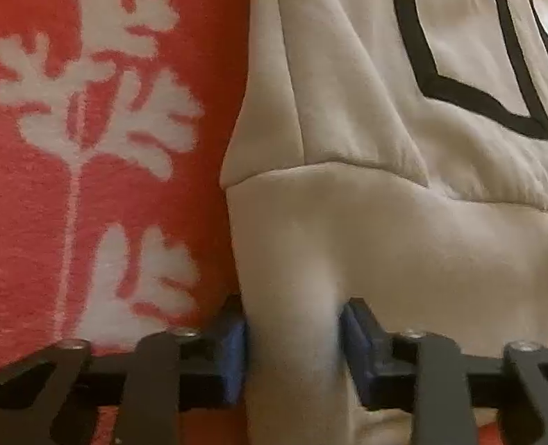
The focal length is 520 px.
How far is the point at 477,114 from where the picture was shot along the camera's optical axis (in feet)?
0.773

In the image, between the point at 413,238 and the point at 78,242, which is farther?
the point at 413,238

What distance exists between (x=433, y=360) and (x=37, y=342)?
0.329ft

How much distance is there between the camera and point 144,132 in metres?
0.161

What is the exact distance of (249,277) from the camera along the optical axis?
0.473 feet

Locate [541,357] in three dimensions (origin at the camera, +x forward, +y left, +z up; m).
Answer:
(0.084, -0.049, -0.026)

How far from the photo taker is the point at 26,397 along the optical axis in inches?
3.20

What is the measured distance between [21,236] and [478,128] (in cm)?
19.6

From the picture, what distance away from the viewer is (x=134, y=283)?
0.146 m

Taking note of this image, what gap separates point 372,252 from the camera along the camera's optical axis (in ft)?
0.538

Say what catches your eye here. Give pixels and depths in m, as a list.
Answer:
- beige zip-up jacket (361, 49): 0.175 m

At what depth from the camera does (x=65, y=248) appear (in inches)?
5.44

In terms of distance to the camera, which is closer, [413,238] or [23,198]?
[23,198]

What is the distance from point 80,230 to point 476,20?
0.807ft

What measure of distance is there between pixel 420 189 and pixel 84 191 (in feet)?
0.374

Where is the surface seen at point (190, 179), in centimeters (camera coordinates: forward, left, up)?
(16.5, 2.7, 1.4)

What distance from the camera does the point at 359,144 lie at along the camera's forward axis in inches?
6.34
